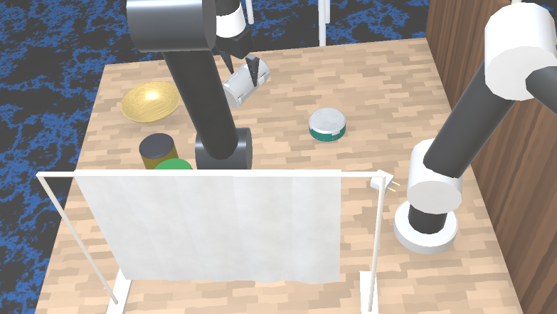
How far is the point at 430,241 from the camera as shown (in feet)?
3.391

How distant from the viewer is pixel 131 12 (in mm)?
681

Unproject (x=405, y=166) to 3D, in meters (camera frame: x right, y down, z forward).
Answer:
(0.276, 0.020, 1.206)

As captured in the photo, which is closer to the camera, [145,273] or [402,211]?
[145,273]

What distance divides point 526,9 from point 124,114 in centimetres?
91.9

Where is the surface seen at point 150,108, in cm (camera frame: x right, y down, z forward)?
(-32.3, -12.2, 139.2)

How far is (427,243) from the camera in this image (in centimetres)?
103.1

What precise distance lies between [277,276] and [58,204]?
1.158ft

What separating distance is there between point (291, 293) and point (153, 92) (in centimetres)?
66.7

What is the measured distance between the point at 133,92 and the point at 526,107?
917mm

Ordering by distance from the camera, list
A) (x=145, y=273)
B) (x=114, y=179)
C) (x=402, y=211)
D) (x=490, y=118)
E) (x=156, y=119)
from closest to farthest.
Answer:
(x=114, y=179) → (x=490, y=118) → (x=145, y=273) → (x=402, y=211) → (x=156, y=119)

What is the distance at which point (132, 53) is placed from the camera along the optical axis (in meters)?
2.698

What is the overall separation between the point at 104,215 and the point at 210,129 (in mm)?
226

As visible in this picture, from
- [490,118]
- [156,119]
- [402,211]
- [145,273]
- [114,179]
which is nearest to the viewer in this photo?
[114,179]

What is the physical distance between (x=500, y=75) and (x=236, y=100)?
0.666 metres

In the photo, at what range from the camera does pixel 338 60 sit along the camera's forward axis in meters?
1.471

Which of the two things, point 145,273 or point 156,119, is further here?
point 156,119

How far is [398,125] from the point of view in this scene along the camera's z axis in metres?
1.291

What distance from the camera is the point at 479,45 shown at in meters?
1.091

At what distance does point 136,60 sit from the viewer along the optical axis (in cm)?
265.6

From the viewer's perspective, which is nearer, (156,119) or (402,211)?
(402,211)

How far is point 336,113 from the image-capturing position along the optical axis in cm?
128.3

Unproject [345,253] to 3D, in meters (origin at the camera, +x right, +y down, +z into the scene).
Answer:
(0.129, 0.185, 1.070)
